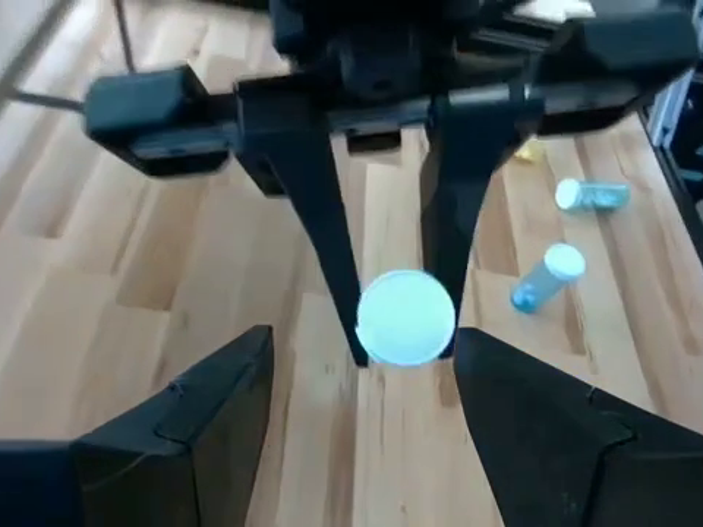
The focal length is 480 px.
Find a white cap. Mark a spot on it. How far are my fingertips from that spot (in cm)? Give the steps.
Where the fingertips would meet: at (373, 350), depth ≈ 11.0 cm
White cap: at (406, 314), depth ≈ 13.1 cm
Ahead = object depth - fingertip depth = 13.1 - 11.0 = 2.1 cm
Right of the fingertips ≈ 1.1 cm
Down from the fingertips ≈ -0.6 cm
Total distance = √(ahead² + right² + down²) = √(2.1² + 1.1² + (-0.6)²) = 2.4 cm
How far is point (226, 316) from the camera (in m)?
0.33
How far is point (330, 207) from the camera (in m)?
0.15
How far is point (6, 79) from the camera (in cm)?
22.2
